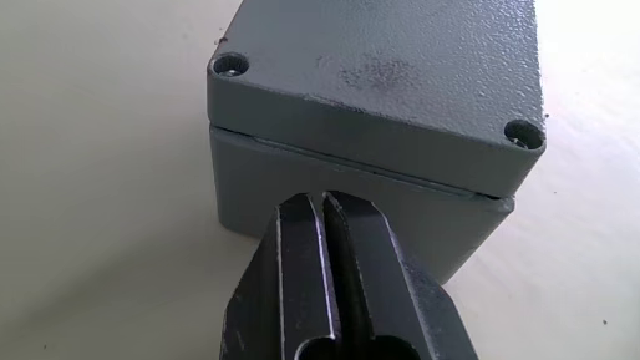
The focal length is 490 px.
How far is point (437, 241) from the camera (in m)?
0.111
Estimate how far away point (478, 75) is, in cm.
10.1
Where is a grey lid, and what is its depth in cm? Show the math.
Pixel: (391, 60)
Opposite edges: (238, 11), (540, 85)
Apparent size = √((540 − 238)² + (85 − 11)²) = 311 px
True size ≈ 6.5 cm
Depth = focal length × true size ÷ apparent size = 490 × 6.5 ÷ 311 = 10.2 cm
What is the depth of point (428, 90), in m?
0.098
